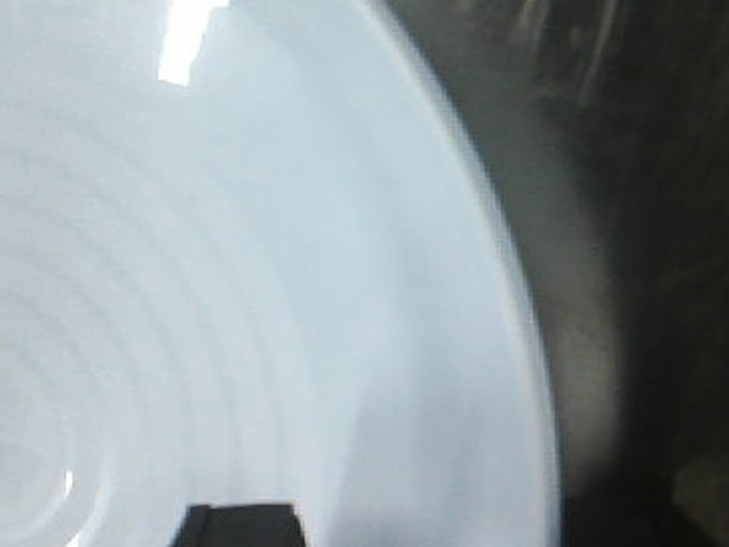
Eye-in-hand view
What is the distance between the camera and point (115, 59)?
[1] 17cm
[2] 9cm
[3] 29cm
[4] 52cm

1

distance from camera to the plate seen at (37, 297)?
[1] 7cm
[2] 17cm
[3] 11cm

2

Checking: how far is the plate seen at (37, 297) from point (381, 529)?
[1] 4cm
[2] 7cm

2

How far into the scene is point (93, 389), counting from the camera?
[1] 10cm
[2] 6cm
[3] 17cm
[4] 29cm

3

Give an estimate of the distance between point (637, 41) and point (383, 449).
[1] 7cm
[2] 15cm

1

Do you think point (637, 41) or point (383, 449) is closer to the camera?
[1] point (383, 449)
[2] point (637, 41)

2

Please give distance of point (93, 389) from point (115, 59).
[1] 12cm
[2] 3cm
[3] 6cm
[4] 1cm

3

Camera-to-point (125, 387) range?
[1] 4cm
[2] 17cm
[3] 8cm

2

